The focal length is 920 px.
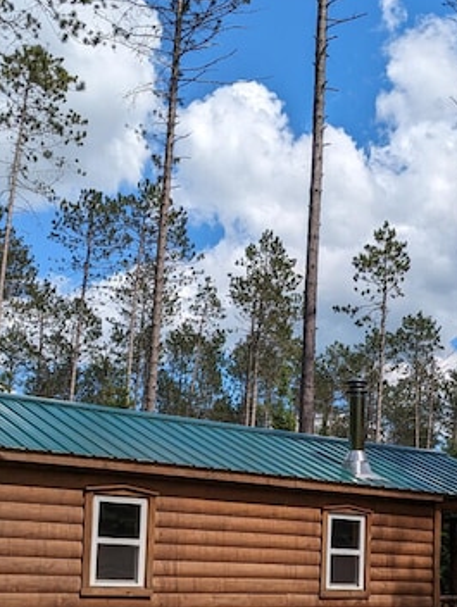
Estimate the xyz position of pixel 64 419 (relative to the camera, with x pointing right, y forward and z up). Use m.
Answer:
(-1.92, 11.08, -1.39)

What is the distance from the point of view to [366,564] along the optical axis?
40.3 feet

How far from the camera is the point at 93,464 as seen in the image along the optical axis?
10160 millimetres

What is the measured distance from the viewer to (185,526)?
35.7 feet

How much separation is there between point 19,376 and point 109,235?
1753cm

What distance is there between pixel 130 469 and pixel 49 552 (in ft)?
4.16

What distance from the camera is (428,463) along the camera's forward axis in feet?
47.9

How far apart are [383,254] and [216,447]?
33.0 meters

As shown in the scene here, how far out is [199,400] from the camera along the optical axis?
6240 cm

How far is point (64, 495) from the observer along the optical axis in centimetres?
1009

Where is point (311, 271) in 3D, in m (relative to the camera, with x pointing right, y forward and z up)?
(1.71, 19.16, 0.61)

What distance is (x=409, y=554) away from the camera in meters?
12.7

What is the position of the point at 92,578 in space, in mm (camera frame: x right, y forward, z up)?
(-1520, 10079, -3040)

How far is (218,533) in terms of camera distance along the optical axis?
11.1m

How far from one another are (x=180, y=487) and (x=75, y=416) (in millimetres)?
1550

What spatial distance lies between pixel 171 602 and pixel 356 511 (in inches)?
122

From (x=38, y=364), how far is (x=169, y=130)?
3378 cm

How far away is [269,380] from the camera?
181ft
